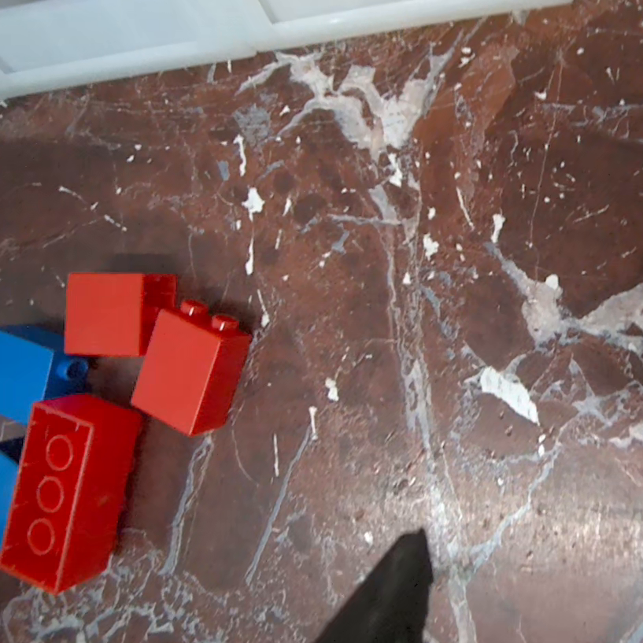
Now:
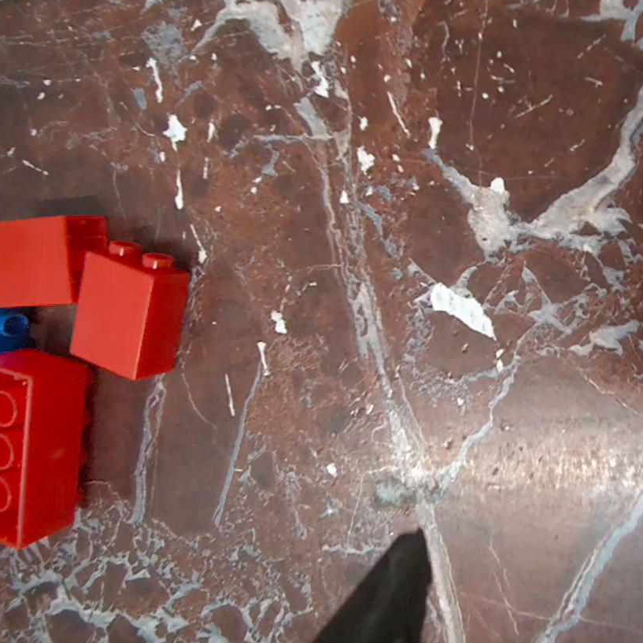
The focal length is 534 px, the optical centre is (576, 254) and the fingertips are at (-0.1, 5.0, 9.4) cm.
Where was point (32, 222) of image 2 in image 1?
[112, 277]
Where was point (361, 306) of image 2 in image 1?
[413, 382]
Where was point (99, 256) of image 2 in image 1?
[171, 314]
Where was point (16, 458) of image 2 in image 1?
[66, 502]
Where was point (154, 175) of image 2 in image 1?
[228, 240]
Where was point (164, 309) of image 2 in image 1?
[225, 369]
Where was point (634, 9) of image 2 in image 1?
out of view
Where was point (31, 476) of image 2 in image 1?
[77, 521]
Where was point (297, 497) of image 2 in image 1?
[332, 562]
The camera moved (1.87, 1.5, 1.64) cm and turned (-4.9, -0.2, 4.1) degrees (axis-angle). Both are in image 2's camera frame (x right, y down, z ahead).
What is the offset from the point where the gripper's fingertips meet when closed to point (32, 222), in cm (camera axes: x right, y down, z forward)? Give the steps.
In image 1: (112, 277)
Lens distortion: small
Without the rotation = (112, 277) rotated by (4.9, 0.2, -4.1) degrees = (118, 264)
Shift in x = 118 - 32 = 86 px
Pixels from centre = 118 - 576 = -458 px
Depth = (focal length · move right - pixels from centre · move ahead) / shift = (534 · 1.87 - (-458) · 1.64) / 86 = (998.58 - (-751.12)) / 86 = 1749.7 / 86 = 20.3 cm
Right of the camera = (x - centre x) · depth / focal length = (32 - 576) · 20.3 / 534 = -20.7 cm
Down from the camera = (y - centre y) · depth / focal length = (222 - 254) · 20.3 / 534 = -1.2 cm
Offset = (right, down, depth) - fingertips = (-20.7, -1.2, 20.3) - (-0.1, 5.0, 9.4) = (-20.6, -6.2, 10.9) cm
Would closing now pinch that exact spot? no
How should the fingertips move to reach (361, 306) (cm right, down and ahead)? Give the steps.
In image 1: (413, 382)
Lens distortion: small
Without the rotation = (413, 382) rotated by (4.9, 0.2, -4.1) degrees = (426, 345)
Shift in x = 426 - 361 = 65 px
Pixels from centre = 426 - 576 = -150 px
Depth = (focal length · move right - pixels from centre · move ahead) / shift = (534 · 1.87 - (-150) · 1.64) / 65 = (998.58 - (-246)) / 65 = 1244.58 / 65 = 19.1 cm
Right of the camera = (x - centre x) · depth / focal length = (361 - 576) · 19.1 / 534 = -7.7 cm
Down from the camera = (y - centre y) · depth / focal length = (306 - 254) · 19.1 / 534 = 1.9 cm
Offset = (right, down, depth) - fingertips = (-7.7, 1.9, 19.1) - (-0.1, 5.0, 9.4) = (-7.6, -3.1, 9.7) cm
Would closing now pinch that exact spot? no
